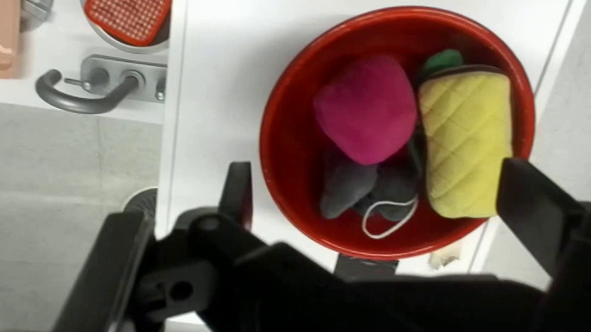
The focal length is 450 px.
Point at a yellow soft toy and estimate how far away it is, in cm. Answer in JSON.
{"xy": [466, 144], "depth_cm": 23.9}
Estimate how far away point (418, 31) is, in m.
0.254
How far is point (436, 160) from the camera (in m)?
0.250
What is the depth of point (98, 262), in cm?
9.8
